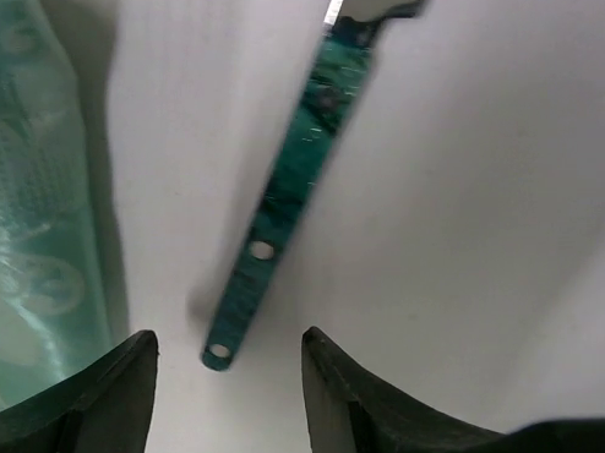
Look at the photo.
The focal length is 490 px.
In the pointing direction, the distance still to close between the jaws and the knife is 3.2 cm.
For the fingers to line up with the knife, the hand should shift 3.1 cm right.
